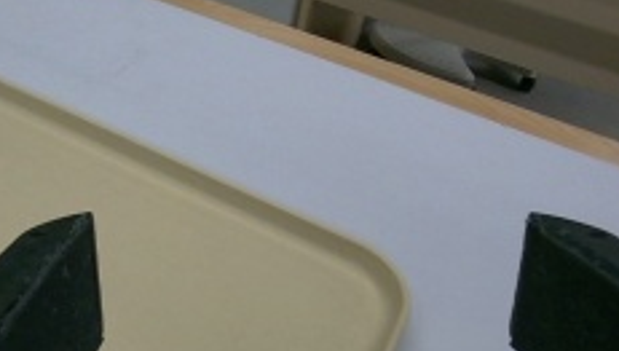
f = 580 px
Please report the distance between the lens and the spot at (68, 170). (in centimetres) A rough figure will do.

~28 cm

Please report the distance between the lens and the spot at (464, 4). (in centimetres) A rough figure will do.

~142 cm

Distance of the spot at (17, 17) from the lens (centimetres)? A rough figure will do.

~42 cm

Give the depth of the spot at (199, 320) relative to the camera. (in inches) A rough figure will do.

~9 in

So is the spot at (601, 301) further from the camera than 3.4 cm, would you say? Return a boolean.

true

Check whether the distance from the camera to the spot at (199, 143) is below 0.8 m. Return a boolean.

true

